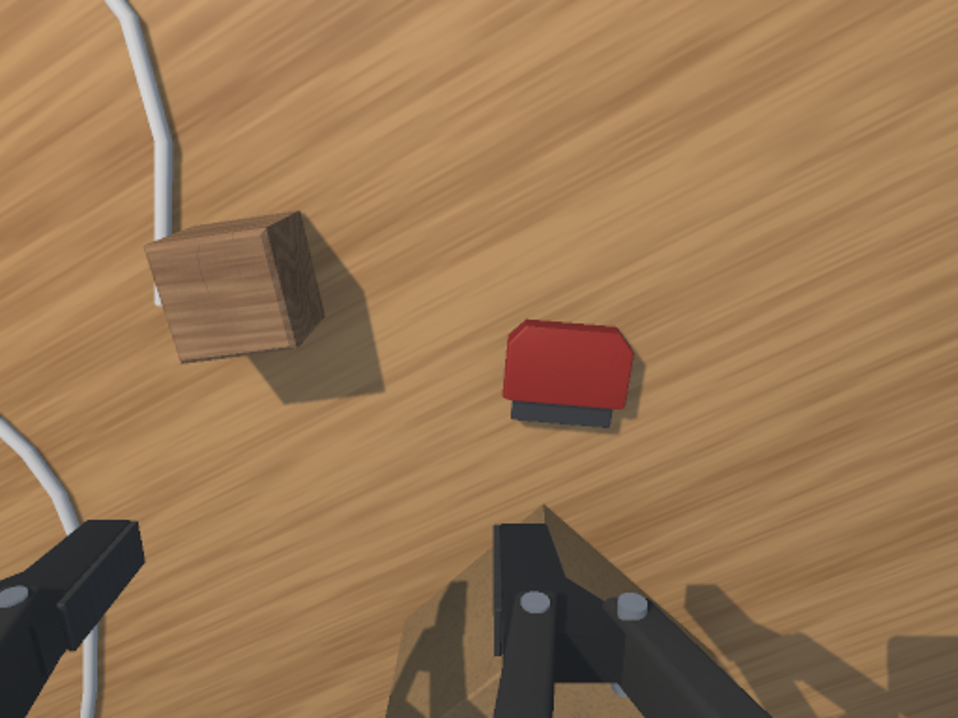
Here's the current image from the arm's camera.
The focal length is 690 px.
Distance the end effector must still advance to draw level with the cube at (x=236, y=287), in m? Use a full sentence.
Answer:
The forward distance from the fingertips along the gripper's pointing direction to the cube at (x=236, y=287) is 0.071 meters.
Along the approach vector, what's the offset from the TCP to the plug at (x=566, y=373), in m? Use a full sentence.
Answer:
Along the gripper's pointing direction, the plug at (x=566, y=373) lies ahead of the fingertips by 0.095 meters.
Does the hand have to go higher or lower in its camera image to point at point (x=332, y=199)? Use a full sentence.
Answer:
In the camera picture, the vertical way to aim at point (x=332, y=199) is up.
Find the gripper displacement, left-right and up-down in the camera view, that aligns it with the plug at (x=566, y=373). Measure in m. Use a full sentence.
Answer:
For the TCP to aim directly at the plug at (x=566, y=373), the required in-plane correction is 0.059 meters right and 0.001 meters up.
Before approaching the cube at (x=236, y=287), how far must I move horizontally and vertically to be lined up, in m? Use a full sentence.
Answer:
To face the cube at (x=236, y=287) head-on, the hand should translate 0.037 meters left and 0.035 meters up.
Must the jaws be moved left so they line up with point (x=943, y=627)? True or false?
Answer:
false
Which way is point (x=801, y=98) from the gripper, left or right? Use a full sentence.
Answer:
To line up with point (x=801, y=98), the gripper must shift right.
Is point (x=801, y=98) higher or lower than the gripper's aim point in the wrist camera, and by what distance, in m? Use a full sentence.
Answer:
In end-effector coordinates, the vertical delta from the gripper's pointing axis to point (x=801, y=98) is 0.085 meters up.
